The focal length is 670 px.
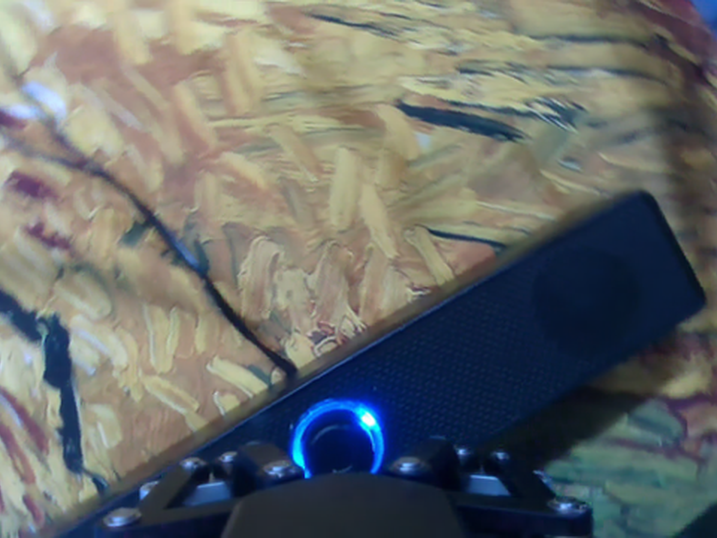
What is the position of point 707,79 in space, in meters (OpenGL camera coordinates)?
(0.169, 0.091, -0.328)

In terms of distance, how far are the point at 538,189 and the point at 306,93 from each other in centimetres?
12.0

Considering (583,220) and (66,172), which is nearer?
(583,220)

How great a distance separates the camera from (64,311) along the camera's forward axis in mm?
317

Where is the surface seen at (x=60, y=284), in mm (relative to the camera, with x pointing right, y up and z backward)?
(-139, -7, -316)

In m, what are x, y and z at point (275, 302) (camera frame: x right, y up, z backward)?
(-0.039, -0.016, -0.320)

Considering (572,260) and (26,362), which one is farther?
(26,362)

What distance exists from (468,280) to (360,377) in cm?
5.9

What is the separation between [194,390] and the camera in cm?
31.7

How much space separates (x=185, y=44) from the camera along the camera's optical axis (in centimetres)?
32.1

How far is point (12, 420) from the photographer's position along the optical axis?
315 millimetres

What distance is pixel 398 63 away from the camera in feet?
1.06

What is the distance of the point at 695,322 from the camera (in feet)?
1.06

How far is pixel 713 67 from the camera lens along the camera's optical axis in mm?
328

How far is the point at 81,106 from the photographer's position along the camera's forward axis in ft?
1.04

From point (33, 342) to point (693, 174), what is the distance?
323 mm

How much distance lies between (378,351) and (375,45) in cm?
15.1

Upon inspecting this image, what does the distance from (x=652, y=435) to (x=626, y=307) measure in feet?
0.29

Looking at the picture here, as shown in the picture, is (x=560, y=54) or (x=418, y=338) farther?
(x=560, y=54)

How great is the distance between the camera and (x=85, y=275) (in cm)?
31.6

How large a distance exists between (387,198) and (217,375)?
0.382 feet
